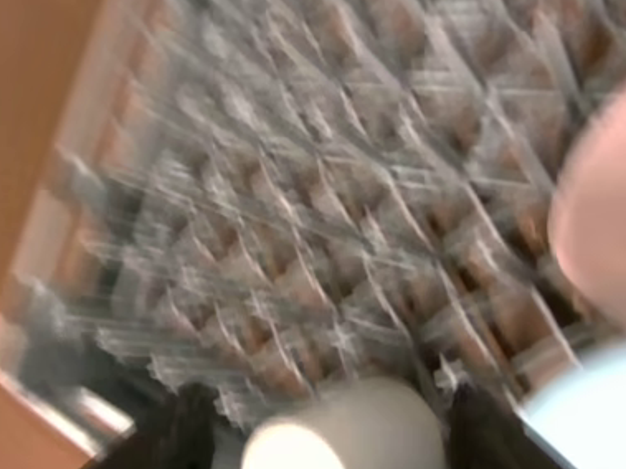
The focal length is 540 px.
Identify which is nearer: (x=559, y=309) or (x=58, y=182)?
(x=559, y=309)

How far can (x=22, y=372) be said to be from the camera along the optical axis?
38.2 cm

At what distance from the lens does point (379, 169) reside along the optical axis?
34.8 cm

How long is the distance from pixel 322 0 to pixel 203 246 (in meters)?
0.207

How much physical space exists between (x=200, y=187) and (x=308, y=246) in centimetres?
11.9

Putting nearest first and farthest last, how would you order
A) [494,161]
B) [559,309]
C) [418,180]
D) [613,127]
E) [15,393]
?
[613,127]
[559,309]
[494,161]
[418,180]
[15,393]

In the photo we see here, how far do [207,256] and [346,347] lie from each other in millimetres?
140

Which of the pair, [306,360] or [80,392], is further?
[80,392]

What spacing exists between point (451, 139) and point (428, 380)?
142 millimetres

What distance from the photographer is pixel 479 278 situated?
0.297 metres

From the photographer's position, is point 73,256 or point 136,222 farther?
point 136,222

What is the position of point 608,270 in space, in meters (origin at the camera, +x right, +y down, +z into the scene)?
(0.112, 0.013, 0.200)

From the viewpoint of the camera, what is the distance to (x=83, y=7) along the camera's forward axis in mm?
568

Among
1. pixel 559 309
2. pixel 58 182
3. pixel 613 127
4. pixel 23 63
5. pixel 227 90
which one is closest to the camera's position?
pixel 613 127

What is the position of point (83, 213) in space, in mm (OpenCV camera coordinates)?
(-178, -16, 418)

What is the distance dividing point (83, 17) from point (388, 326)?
0.482 m

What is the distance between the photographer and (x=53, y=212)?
0.400 metres

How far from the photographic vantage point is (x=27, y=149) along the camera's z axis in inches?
21.84

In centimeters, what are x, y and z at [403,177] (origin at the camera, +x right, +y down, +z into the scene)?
(5.7, -3.6, 33.7)

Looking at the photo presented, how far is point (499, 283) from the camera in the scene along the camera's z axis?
11.44 inches

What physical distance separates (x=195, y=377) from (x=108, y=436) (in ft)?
0.262

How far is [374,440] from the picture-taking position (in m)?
0.242

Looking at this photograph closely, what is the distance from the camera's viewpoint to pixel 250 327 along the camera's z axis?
378 mm
